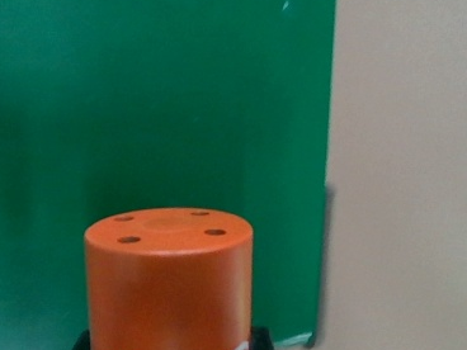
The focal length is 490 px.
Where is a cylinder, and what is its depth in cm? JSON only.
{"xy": [168, 268], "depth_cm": 11.5}
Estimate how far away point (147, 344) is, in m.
0.117
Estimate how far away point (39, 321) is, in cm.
18.4
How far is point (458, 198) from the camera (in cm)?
33.2
